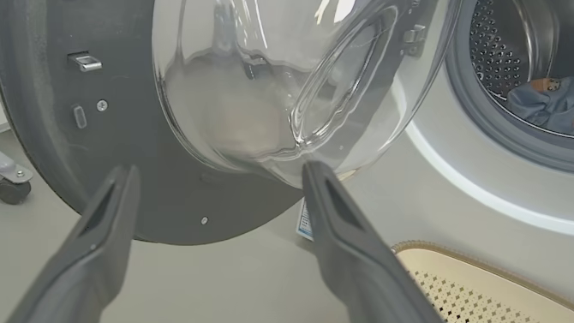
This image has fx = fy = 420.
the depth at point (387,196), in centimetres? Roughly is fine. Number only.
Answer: 61
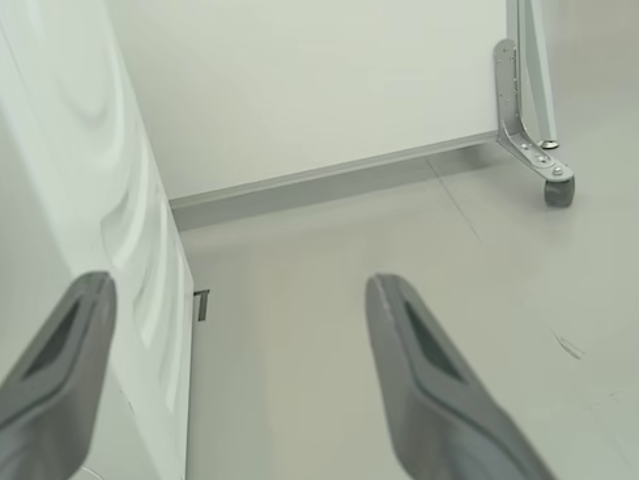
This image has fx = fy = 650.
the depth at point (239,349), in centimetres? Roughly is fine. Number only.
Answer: 83
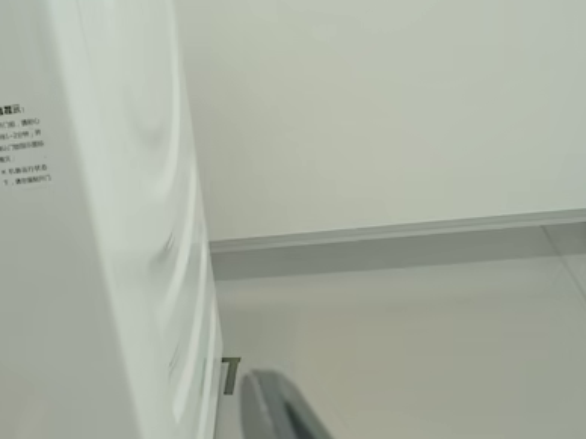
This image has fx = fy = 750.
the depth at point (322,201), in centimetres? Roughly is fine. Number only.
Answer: 104
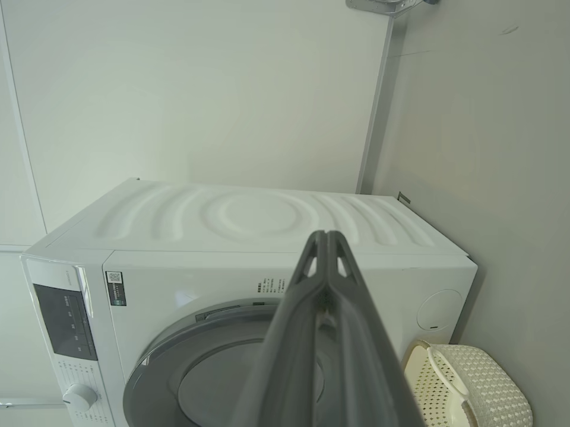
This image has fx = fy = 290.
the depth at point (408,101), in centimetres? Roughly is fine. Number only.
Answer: 90
